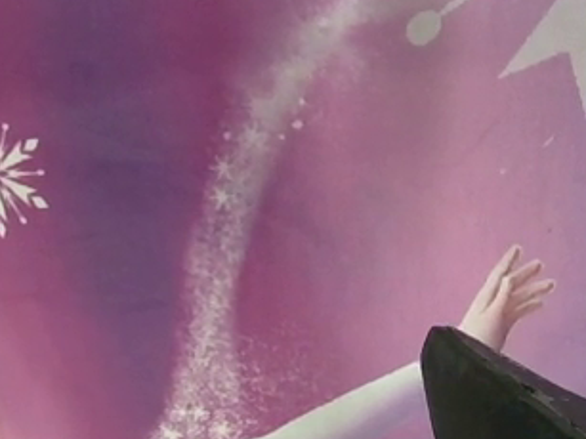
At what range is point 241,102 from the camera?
23.6 cm

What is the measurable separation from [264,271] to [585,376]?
10.9 cm

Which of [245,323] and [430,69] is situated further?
[245,323]

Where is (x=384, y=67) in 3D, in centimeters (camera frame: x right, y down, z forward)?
(2.7, -4.5, 22.6)

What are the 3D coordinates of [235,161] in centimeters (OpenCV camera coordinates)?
(-1.9, -1.9, 24.4)

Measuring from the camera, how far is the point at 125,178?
251mm

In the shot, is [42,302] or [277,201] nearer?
[277,201]

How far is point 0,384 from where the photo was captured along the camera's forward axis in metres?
0.29

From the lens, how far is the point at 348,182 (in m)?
0.24

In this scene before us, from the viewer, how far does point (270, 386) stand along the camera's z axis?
0.28 metres

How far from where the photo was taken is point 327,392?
10.73 inches

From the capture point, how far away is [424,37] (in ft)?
0.73

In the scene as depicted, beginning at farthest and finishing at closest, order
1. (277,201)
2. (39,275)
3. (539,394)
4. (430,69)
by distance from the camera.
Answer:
1. (39,275)
2. (277,201)
3. (430,69)
4. (539,394)

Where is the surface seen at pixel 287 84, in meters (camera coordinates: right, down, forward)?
(-0.002, -0.041, 0.232)

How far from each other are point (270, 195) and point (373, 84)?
0.05 meters

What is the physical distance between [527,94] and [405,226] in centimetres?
5.3

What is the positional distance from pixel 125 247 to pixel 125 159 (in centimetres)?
3.2

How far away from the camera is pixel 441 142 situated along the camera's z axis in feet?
0.76

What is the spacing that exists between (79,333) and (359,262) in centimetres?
11.1

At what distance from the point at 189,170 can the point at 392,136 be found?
66mm

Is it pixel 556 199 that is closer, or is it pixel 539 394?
pixel 539 394

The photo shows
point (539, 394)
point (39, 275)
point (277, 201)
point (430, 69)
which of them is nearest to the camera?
point (539, 394)

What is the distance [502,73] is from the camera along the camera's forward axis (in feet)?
0.72
